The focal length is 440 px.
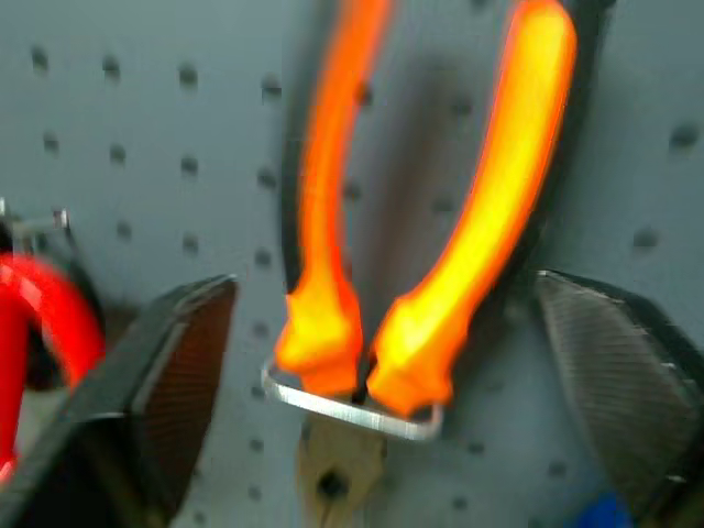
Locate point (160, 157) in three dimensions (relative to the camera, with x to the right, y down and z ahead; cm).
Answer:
(-6.0, -3.5, 14.3)

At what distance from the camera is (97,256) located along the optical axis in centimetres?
15.9

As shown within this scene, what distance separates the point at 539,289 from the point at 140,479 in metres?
0.08

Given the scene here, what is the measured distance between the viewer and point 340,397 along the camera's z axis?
0.12 metres

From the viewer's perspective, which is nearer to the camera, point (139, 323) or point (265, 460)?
point (139, 323)

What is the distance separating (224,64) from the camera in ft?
0.42

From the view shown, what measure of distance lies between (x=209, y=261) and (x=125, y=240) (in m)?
0.03

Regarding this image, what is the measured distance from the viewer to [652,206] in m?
0.12

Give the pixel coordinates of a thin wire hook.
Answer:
(352, 409)

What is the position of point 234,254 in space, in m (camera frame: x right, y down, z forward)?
(-0.037, -0.003, 0.149)

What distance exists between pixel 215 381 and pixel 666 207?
12.6 cm

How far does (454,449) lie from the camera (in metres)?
0.16

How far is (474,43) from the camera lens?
0.11 meters

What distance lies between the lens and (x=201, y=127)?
0.14m

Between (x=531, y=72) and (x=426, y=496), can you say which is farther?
(x=426, y=496)

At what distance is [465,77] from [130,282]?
132 mm

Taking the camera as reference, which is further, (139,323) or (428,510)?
(428,510)

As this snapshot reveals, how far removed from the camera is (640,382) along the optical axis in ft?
0.23
